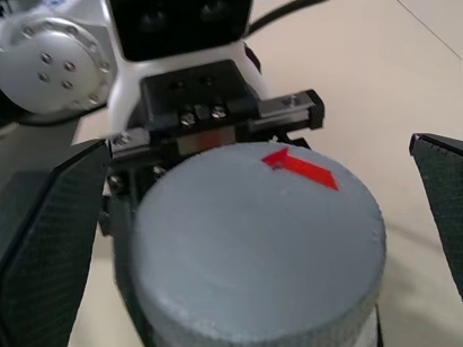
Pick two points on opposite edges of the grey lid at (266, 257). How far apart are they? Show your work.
True span ≈ 5.0 cm
Edge pixels: (133, 257), (384, 257)
Span in pixels = 384 − 133 = 251 px
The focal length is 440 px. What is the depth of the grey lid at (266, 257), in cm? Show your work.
Distance from the camera = focal length × true span ÷ span in pixels = 440 × 5.0 ÷ 251 = 8.8 cm
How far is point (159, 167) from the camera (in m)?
0.145
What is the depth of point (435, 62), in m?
0.459
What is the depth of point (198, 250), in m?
0.085
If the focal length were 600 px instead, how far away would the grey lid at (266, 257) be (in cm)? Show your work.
Distance from the camera = focal length × true span ÷ span in pixels = 600 × 5.0 ÷ 251 = 12.0 cm
